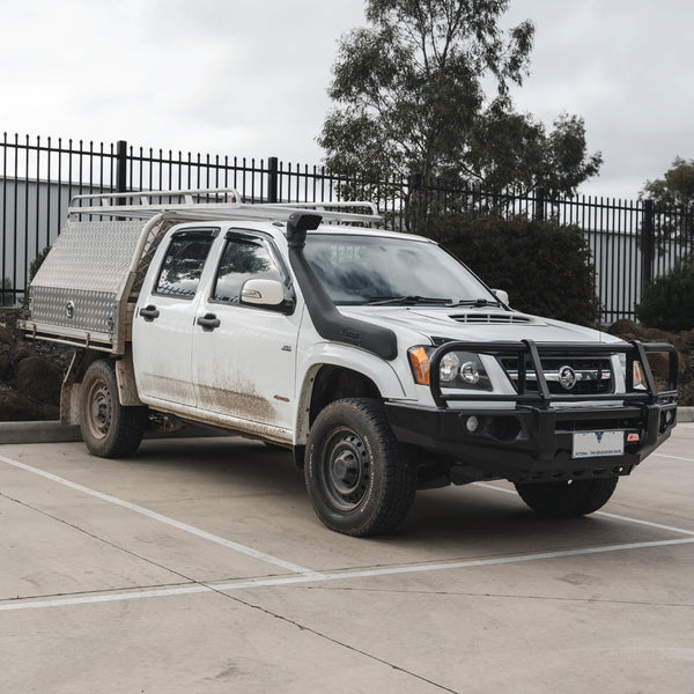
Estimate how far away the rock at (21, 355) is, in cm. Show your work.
Endpoints: (9, 360), (32, 347)
Real size ≈ 28.7 cm
Size in the image = √((32 - 9)² + (360 - 347)²) = 26 px
Focal length ≈ 1070 px
Depth = focal length · real size / size in the image = 1070 · 28.7 / 26 = 1181.1 cm
